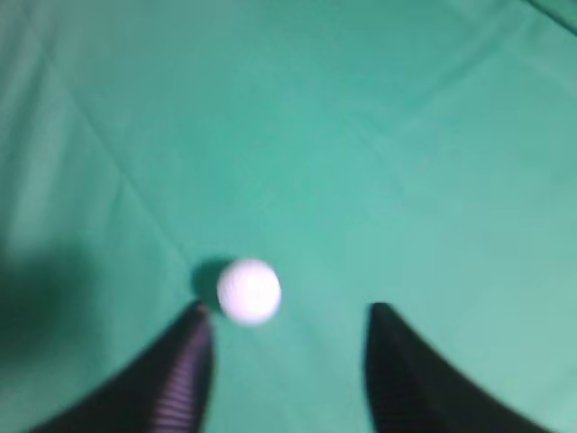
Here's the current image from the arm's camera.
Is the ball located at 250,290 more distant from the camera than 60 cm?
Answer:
No
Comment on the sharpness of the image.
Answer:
Blurry and low in detail
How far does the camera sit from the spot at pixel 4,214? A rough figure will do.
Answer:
37 cm
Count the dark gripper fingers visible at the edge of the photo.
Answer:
Two
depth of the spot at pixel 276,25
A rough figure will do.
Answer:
44 cm
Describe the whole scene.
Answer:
A small, round, whitish object rests on a green surface that looks like fabric with soft creases. Two dark, blurry gripper fingers reach in from the bottom edge, with the round object near the left one.
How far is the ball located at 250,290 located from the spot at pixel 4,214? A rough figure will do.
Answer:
23 cm
